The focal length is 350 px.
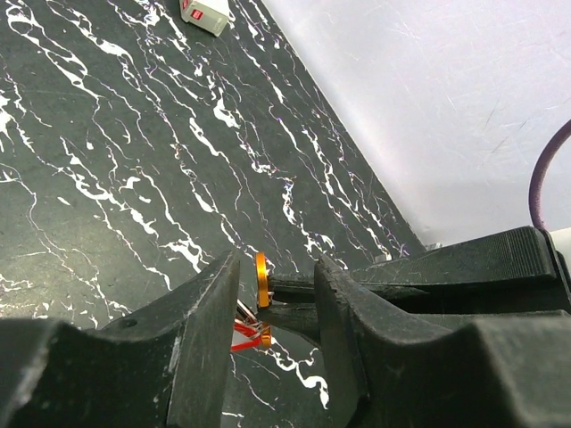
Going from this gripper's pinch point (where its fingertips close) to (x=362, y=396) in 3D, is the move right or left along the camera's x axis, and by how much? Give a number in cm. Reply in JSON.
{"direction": "right", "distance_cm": 1.7}

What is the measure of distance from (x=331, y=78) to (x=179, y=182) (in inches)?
15.34

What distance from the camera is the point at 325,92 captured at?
0.619m

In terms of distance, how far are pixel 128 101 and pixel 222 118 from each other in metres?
0.116

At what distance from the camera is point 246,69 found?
49.8cm

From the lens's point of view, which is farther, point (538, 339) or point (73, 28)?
point (73, 28)

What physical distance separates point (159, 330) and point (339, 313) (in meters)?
0.042

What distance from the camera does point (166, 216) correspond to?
0.345m

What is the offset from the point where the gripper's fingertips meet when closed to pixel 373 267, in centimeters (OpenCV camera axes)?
(4.4, 0.4, 0.8)

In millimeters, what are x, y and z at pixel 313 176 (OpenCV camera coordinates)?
(51, -58, 518)

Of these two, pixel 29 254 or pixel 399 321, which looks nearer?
pixel 399 321

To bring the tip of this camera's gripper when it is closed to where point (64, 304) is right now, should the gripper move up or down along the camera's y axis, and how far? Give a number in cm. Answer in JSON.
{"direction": "down", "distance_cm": 4.9}

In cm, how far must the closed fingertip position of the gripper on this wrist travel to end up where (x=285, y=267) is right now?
28.0

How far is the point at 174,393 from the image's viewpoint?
0.062 metres

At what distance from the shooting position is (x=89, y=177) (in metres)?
0.308

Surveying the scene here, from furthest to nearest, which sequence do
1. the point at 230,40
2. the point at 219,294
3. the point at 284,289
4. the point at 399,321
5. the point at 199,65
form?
the point at 230,40 → the point at 199,65 → the point at 284,289 → the point at 219,294 → the point at 399,321

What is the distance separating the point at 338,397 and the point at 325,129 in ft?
1.740

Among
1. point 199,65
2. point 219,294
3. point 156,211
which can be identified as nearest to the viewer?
point 219,294

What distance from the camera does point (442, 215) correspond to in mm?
659

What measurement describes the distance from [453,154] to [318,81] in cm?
26.4

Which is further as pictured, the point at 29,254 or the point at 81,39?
the point at 81,39

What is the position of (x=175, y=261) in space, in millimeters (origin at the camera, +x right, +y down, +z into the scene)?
(-100, 44, 336)

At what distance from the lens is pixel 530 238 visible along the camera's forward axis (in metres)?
0.142

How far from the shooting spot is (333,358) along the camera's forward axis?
0.313ft

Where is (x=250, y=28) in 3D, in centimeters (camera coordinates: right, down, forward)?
(-4.4, -29.0, 53.4)

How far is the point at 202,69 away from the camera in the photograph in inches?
17.29

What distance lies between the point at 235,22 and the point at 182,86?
174 millimetres
